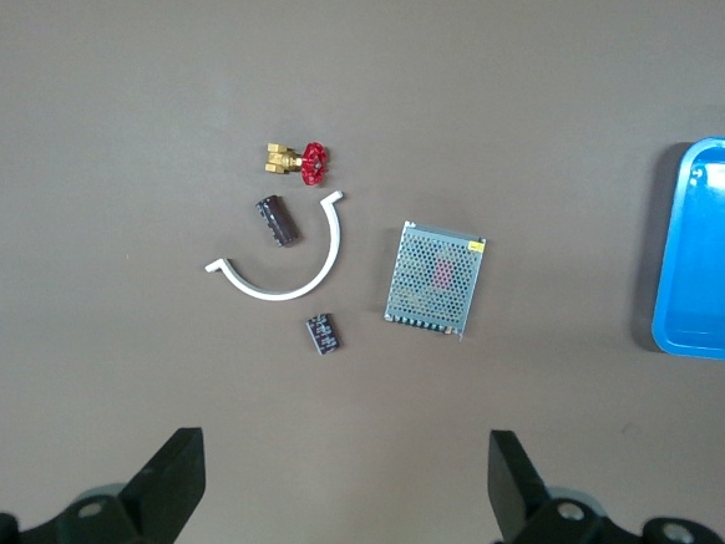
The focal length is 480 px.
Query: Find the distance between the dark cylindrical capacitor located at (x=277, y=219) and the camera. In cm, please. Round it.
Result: 60 centimetres
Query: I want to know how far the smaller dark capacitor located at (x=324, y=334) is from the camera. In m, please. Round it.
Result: 0.62 metres
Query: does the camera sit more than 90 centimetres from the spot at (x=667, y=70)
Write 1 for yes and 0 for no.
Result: 0
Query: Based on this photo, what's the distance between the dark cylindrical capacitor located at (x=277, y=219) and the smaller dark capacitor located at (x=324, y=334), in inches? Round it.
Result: 6 inches
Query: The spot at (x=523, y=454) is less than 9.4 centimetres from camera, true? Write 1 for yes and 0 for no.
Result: 0
